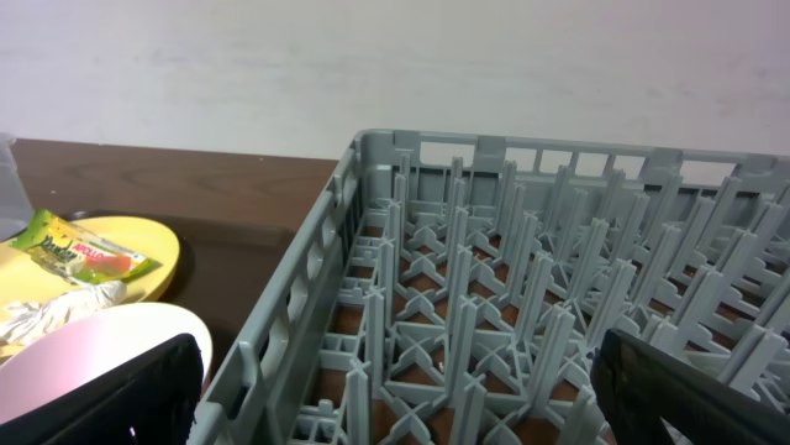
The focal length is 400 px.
What's the sideways correction so the jaws line up with the yellow plate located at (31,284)?
Answer:
12.5 inches left.
Is the snack wrapper located at (69,251) at a distance of less than 30 inches from the tips of the gripper fingers?
Answer:
Yes.
How far must the jaws travel forward to reach the level of the yellow plate?
Answer:
8.7 inches.
